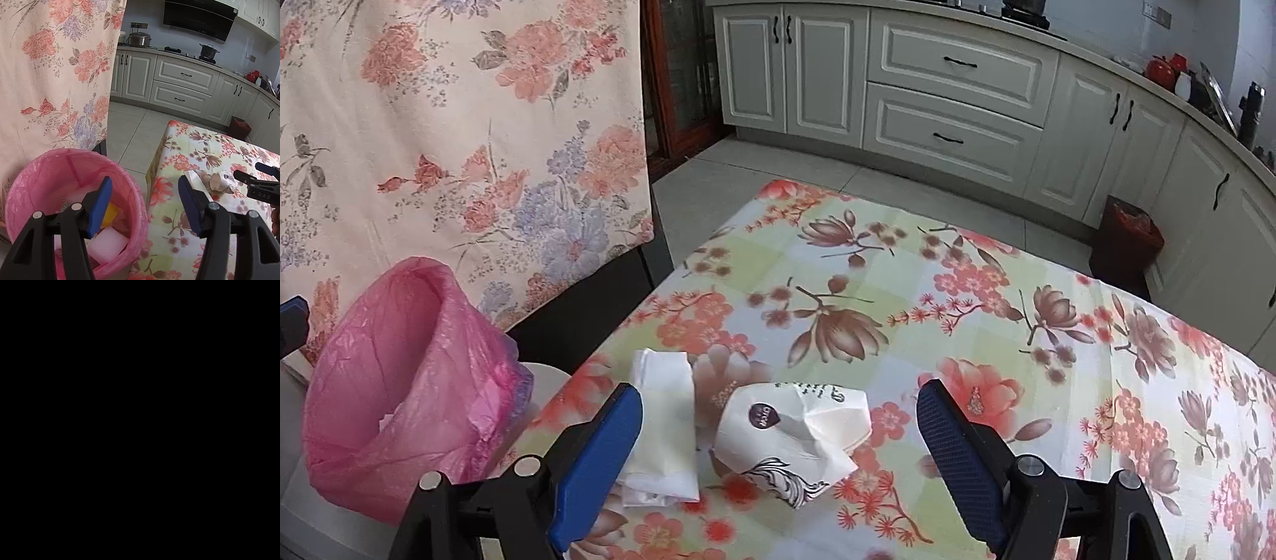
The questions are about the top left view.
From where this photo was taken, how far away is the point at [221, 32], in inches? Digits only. 49.8
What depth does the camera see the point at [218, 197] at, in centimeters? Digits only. 29.0
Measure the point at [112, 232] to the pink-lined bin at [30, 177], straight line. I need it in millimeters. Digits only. 189
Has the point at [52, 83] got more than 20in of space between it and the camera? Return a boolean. False
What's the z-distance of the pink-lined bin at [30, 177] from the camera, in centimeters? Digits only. 20.9
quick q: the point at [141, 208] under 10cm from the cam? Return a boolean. False
